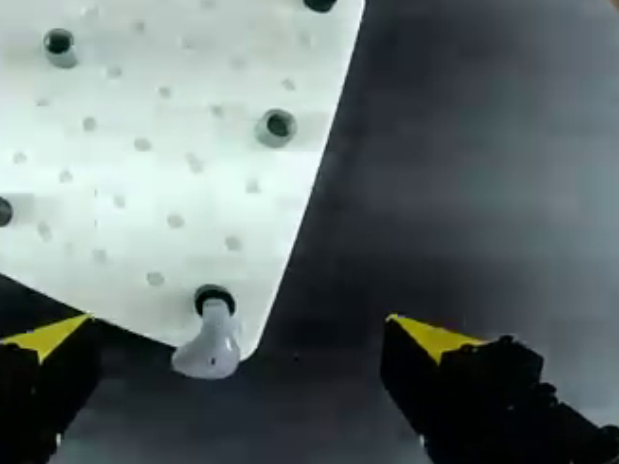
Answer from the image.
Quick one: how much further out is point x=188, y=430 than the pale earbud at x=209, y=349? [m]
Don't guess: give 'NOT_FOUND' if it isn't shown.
roughly 0.034 metres
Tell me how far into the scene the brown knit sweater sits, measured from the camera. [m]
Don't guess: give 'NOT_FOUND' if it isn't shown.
NOT_FOUND
